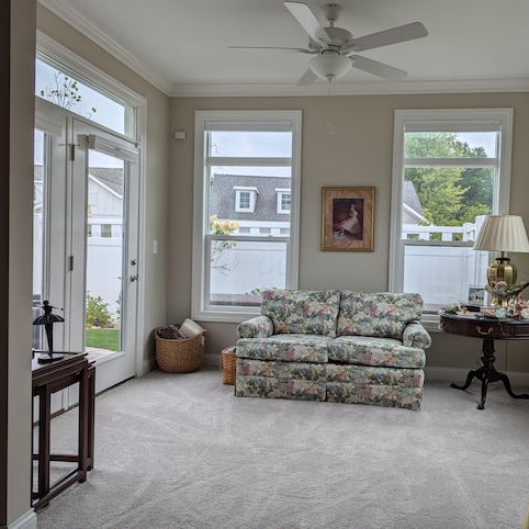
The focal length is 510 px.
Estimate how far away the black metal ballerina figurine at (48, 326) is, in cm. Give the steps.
Endpoints: (45, 299), (56, 360)
Real span ≈ 29.4 cm
Span in pixels = √((56 − 45)² + (360 − 299)²) = 62 px
Distance from the camera = focal length × real span ÷ span in pixels = 510 × 29.4 ÷ 62 = 241.8 cm
